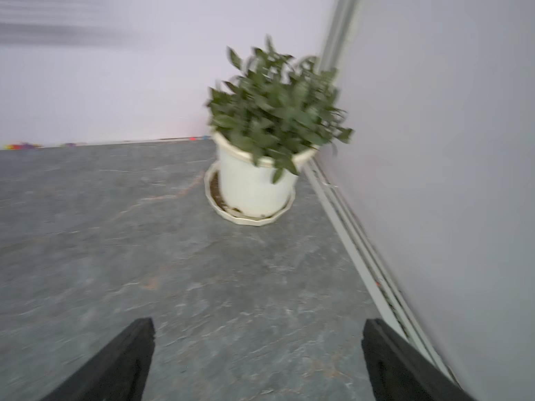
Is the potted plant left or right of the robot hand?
right

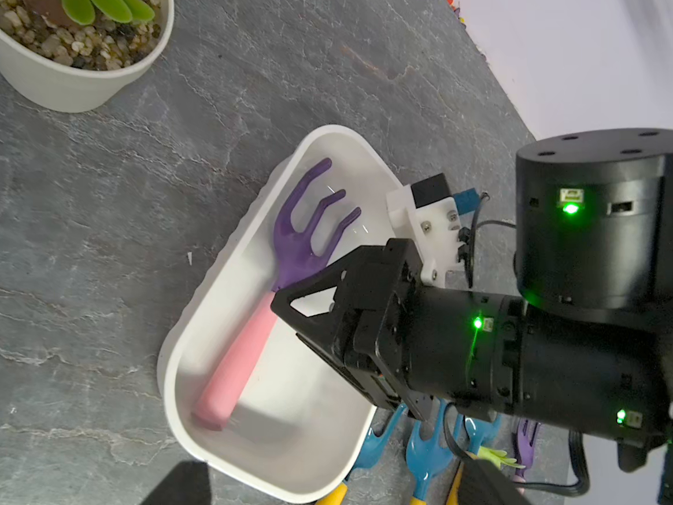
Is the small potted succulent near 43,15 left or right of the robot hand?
left

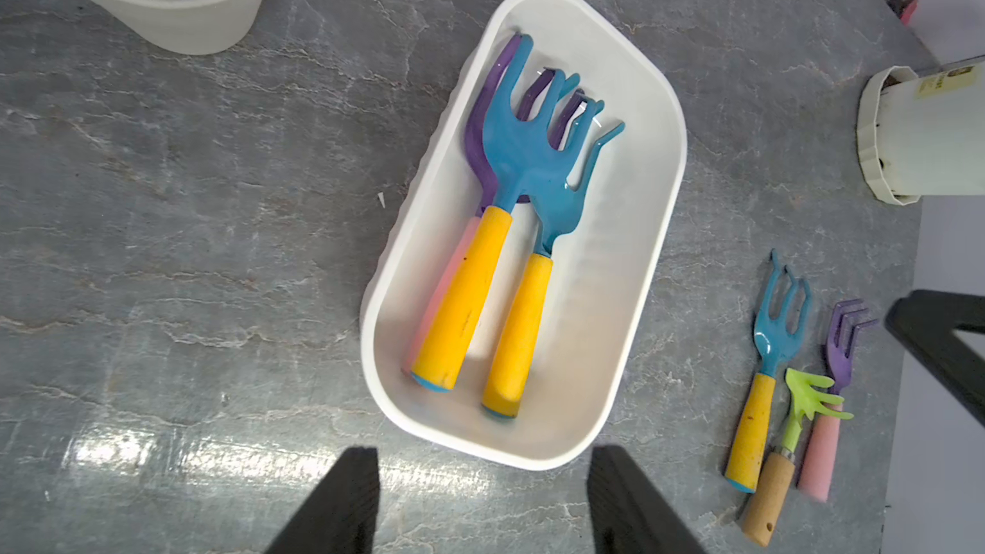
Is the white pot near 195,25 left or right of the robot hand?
left

